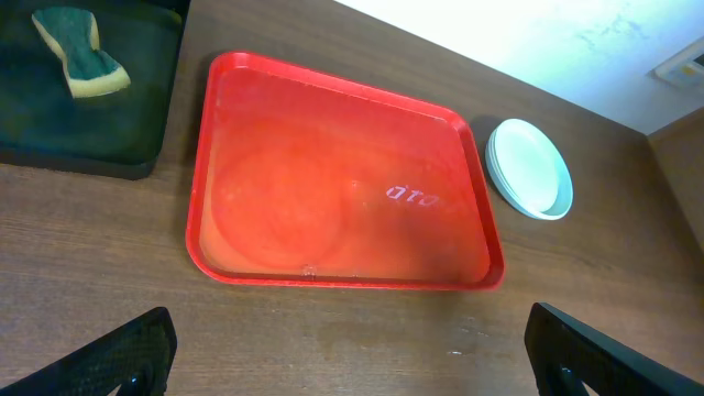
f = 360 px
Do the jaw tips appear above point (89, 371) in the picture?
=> yes
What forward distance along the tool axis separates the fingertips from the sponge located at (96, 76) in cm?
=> 29.9
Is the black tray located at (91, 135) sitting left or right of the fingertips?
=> left
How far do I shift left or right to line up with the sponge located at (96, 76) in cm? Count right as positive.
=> -25.6
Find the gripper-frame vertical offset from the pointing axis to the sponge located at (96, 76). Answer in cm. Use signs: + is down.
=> -2.6
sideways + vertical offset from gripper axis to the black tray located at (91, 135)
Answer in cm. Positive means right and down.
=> -25.9, 2.6
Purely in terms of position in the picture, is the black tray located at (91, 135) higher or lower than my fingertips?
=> higher
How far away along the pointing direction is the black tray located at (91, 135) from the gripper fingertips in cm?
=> 27.1
